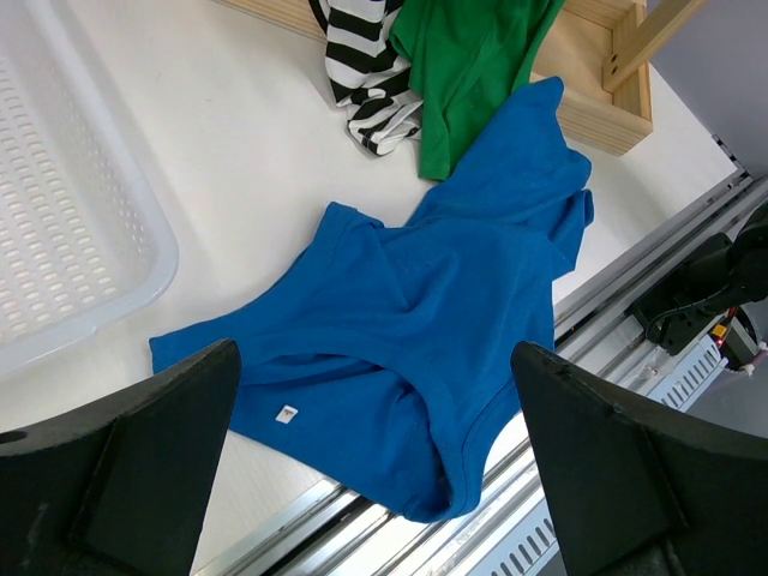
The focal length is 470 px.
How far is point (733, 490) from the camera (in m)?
0.058
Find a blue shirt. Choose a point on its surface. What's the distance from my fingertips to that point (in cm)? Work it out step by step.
Where the fingertips would meet: pixel (379, 353), depth ≈ 14.9 cm
Blue shirt: pixel (432, 324), depth ≈ 40.9 cm
Forward = object depth - fingertip depth = 40.9 - 14.9 = 26.0 cm
Right of the fingertips ≈ 4.3 cm
Down from the fingertips ≈ 0.9 cm
Distance = √(forward² + right² + down²) = √(26.0² + 4.3² + 0.9²) = 26.4 cm
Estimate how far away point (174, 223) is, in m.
0.397
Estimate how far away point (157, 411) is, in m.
0.095
